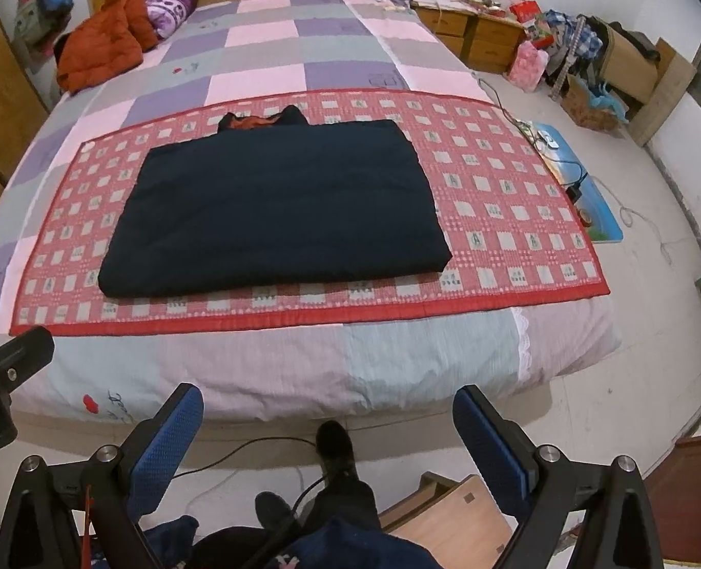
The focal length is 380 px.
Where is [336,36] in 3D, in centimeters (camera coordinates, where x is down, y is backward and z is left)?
(-83.5, -96.4, 3.9)

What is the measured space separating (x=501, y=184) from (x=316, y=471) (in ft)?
2.75

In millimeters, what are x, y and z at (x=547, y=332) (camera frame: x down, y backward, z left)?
(76, -527, -334)

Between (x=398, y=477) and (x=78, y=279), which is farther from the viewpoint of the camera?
(x=398, y=477)

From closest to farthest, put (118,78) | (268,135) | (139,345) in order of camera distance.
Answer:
(139,345), (268,135), (118,78)

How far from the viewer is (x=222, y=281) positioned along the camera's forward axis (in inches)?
20.97

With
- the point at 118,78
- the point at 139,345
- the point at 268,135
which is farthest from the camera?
the point at 118,78

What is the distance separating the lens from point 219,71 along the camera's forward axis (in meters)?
0.88

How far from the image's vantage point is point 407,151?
0.66 metres

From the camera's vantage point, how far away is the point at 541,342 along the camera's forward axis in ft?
1.71

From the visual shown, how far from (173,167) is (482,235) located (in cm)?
63.6

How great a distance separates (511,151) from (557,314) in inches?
16.19

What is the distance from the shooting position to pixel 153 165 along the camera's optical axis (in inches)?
25.94

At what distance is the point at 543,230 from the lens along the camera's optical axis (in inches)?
24.59

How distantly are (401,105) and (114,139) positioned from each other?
0.78 meters

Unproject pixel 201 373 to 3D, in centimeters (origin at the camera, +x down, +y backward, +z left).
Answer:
(13.4, -49.1, 22.7)

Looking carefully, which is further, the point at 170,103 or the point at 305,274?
the point at 170,103

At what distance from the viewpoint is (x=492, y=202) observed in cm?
64.7

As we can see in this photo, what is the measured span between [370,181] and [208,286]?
0.34 meters

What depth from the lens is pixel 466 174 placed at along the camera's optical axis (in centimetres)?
67.8

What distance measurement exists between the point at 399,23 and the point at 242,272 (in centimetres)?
113.3

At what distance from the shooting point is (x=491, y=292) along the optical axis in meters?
0.55

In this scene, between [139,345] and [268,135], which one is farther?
[268,135]
